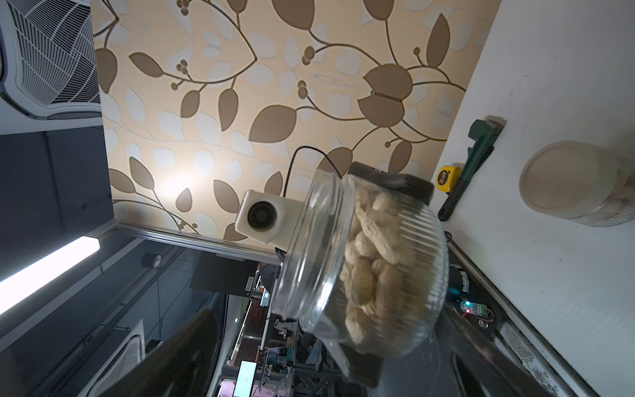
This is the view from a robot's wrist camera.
<question>Lateral shift needed to align the end effector with the jar at (336, 290) (cm)? Count right as positive.</question>
<answer>0.5</answer>
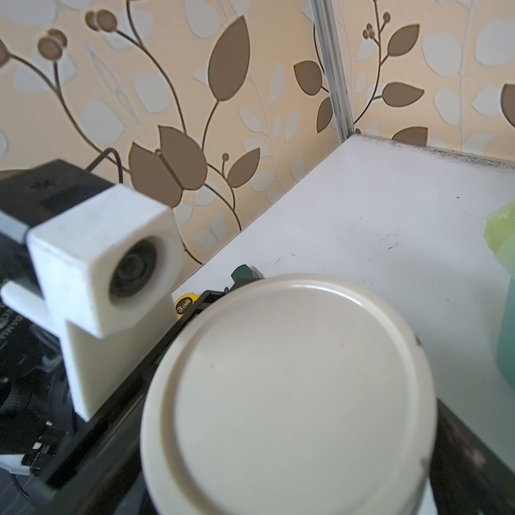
<question>Lateral shift needed to align the end effector with the round beige lid at (290, 413) (cm)? Use signs: + is right.</question>
<answer>-0.1</answer>
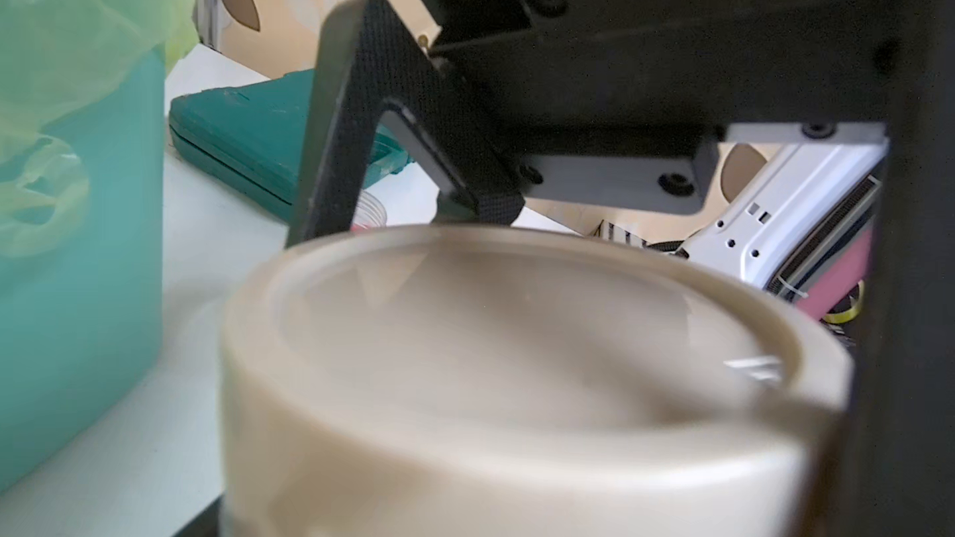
<question>Lateral shift needed to align the end effector with the smooth mint-green plastic bin at (30, 32) (cm)? Positive means right.</question>
<answer>-14.0</answer>
